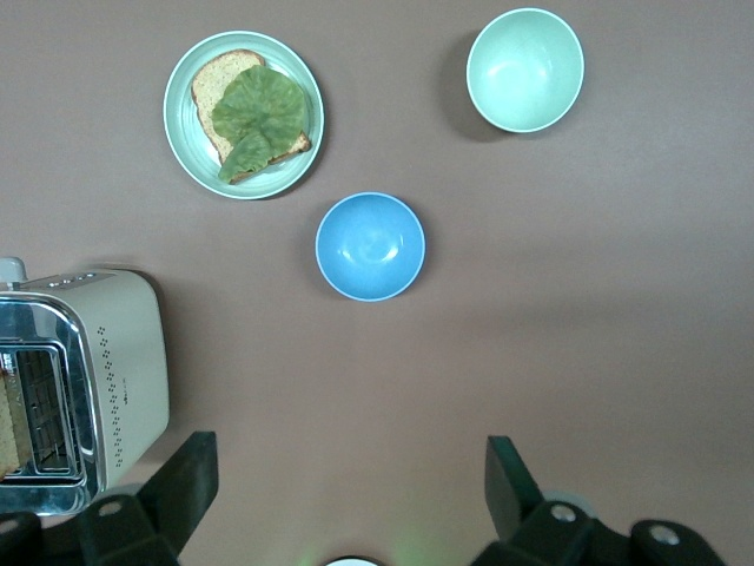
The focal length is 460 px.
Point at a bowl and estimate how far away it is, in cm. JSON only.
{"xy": [524, 65], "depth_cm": 56.3}
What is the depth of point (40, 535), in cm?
10.0
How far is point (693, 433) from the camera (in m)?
0.664
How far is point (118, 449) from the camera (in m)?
0.522
